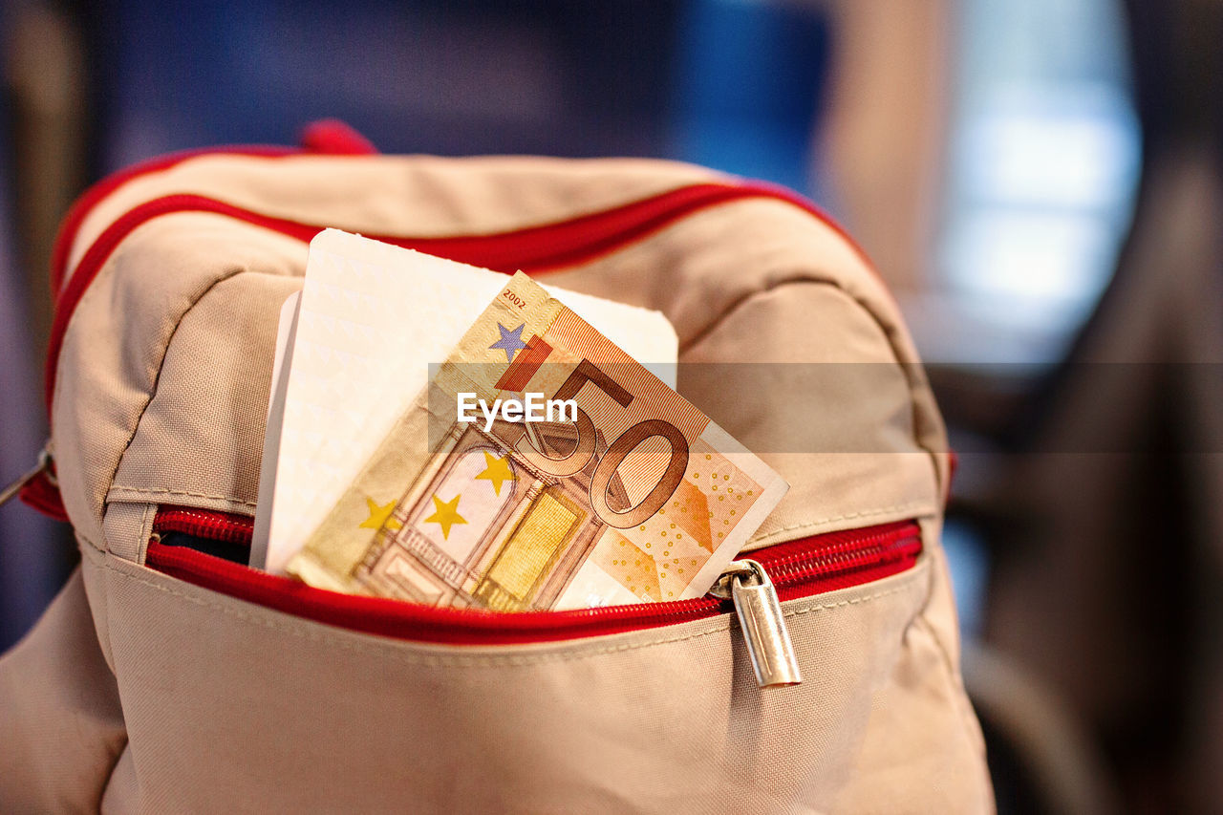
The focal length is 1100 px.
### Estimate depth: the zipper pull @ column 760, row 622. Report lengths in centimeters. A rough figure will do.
23

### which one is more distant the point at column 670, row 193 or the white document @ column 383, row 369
point at column 670, row 193

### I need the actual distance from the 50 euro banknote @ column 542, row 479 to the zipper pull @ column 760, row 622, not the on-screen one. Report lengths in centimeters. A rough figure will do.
5

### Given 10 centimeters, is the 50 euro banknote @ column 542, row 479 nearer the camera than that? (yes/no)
no

